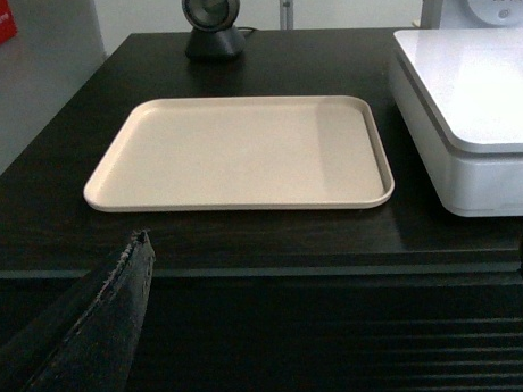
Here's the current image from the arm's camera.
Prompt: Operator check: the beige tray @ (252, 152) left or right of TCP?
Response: left

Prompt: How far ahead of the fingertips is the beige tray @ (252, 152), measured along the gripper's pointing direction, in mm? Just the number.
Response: 355

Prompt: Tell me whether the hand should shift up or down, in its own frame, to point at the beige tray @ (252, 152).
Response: down

